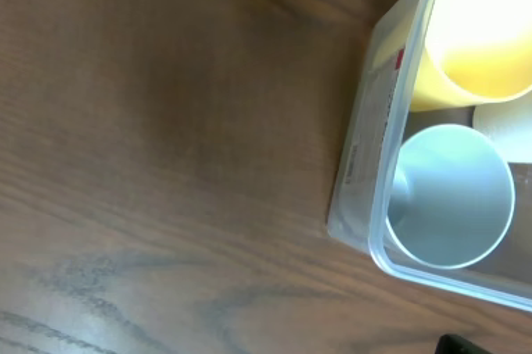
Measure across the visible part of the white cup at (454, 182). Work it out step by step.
Physical span ≈ 7.6 cm
Endpoints: (441, 268), (464, 127)
Span in the image = √((464 - 441)² + (268 - 127)²) = 143 px
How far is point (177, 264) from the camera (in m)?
0.310
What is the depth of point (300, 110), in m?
0.318
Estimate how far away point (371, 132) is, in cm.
25.9
